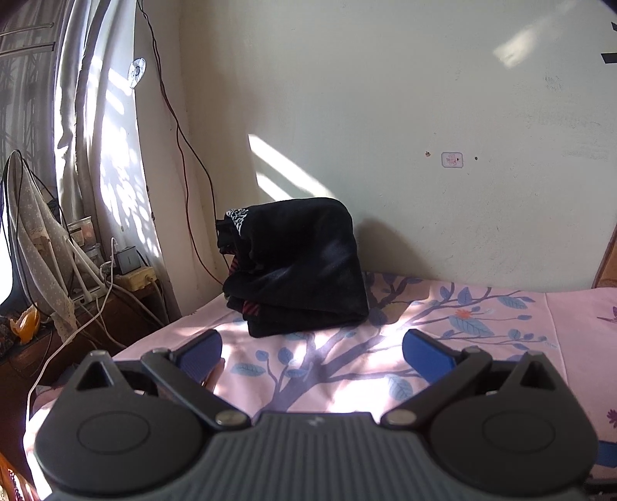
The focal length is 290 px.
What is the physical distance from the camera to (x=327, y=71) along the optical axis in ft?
1.418

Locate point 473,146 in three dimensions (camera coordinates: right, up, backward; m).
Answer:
(0.247, 0.185, -0.373)

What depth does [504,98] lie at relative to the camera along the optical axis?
0.314 meters

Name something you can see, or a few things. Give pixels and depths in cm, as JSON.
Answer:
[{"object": "bed", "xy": [501, 346], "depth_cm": 28.8}, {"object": "wall", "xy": [424, 96], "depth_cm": 37.8}, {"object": "curtain", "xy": [96, 154], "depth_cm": 62.4}]

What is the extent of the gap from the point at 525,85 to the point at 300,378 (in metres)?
0.529

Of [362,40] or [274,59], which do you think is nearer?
[362,40]

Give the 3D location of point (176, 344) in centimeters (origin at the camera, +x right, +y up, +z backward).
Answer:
(-21.4, -12.4, -39.5)

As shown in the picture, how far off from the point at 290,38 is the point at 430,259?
0.501 meters

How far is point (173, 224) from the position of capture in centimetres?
62.5

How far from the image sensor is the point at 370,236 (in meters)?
0.522

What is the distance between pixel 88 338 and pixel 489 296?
76.7 centimetres

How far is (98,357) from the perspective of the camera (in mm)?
74

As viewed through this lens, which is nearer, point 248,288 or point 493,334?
point 493,334

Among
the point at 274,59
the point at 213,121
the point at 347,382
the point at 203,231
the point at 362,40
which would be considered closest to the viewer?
the point at 347,382

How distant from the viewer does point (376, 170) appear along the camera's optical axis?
1.538 ft

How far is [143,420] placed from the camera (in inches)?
2.02

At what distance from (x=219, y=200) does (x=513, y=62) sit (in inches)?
27.16

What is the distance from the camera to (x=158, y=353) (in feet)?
0.294
